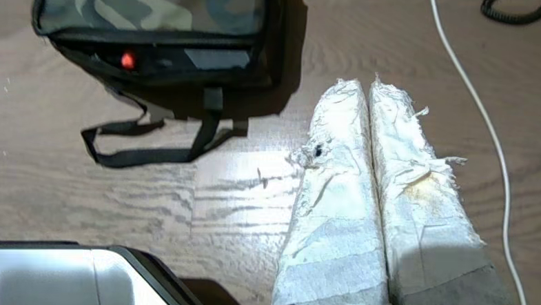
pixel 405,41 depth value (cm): 72
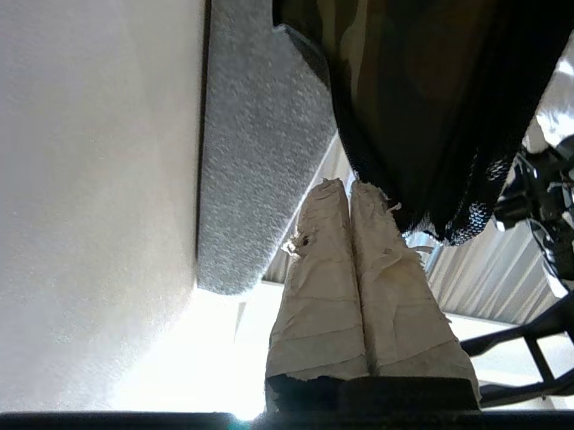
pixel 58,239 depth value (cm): 39
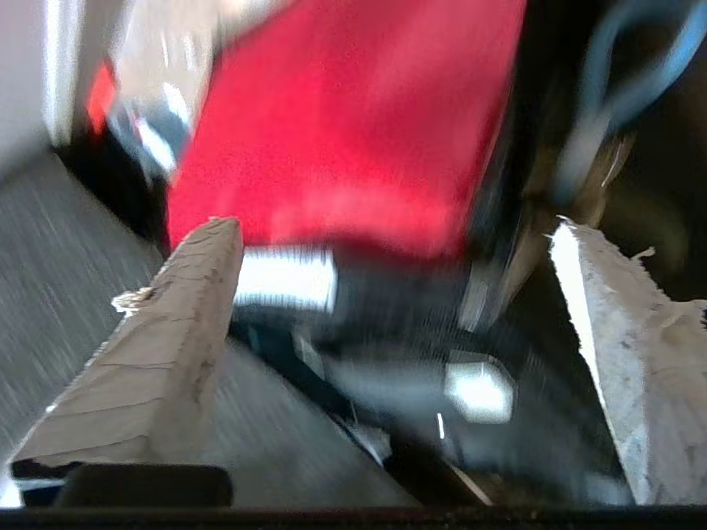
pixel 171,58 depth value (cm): 49
